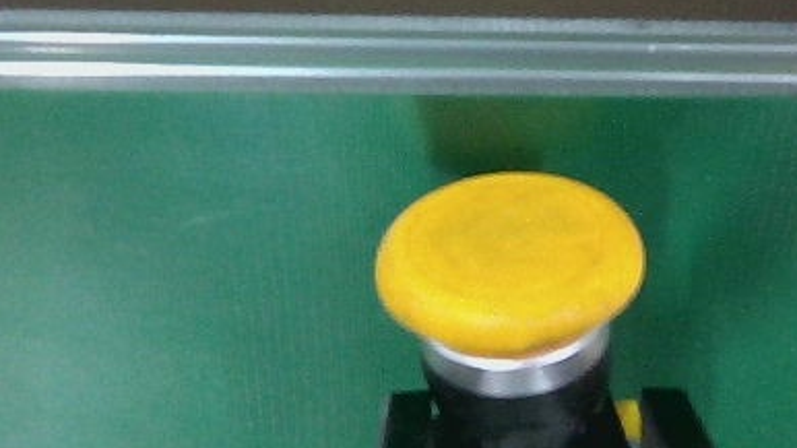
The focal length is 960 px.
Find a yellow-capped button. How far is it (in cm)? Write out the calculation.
Location: (508, 263)
Edges: (376, 266), (643, 266)
Apparent size = 643 − 376 = 267 px
True size ≈ 3.9 cm
Depth = focal length × true size / apparent size = 960 × 3.9 / 267 = 14.0 cm
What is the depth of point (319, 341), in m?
0.18
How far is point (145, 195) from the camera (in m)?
0.16
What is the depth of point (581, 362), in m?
0.14
